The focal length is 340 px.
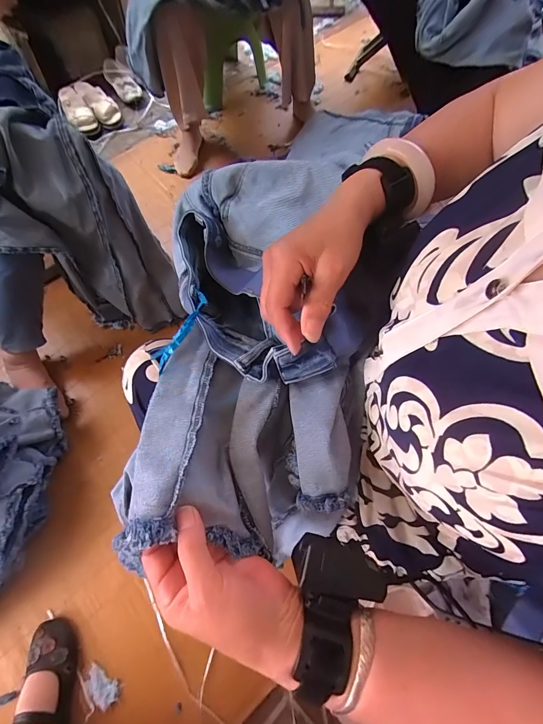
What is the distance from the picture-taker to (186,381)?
0.353m

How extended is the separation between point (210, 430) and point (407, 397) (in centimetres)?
19.4

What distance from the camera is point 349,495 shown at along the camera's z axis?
307 mm

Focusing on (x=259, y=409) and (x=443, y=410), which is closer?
(x=443, y=410)

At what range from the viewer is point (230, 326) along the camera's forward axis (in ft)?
1.387

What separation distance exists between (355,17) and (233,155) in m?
0.922

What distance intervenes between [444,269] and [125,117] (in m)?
1.563

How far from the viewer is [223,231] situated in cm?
43.7

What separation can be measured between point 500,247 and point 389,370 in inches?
4.32

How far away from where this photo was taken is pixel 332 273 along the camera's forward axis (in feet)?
0.911

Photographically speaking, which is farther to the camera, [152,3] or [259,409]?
[152,3]

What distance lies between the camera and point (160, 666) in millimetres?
653

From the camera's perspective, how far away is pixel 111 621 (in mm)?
673

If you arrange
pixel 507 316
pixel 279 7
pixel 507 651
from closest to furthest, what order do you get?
pixel 507 316 < pixel 507 651 < pixel 279 7

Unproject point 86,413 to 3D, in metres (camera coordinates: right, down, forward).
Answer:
(-0.466, 0.129, 0.857)

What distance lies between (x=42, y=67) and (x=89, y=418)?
4.586ft

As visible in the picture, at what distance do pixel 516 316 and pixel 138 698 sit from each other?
34.41 inches

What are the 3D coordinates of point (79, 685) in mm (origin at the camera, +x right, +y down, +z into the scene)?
(-361, 608, 639)

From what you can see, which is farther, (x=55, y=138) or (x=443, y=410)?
(x=55, y=138)

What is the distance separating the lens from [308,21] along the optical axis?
0.900 m

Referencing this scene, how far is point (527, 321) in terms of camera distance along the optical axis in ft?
0.584

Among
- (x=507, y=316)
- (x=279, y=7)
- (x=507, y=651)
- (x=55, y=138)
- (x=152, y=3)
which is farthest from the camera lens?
(x=279, y=7)

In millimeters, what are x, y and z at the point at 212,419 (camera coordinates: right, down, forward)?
(-61, 59, 349)
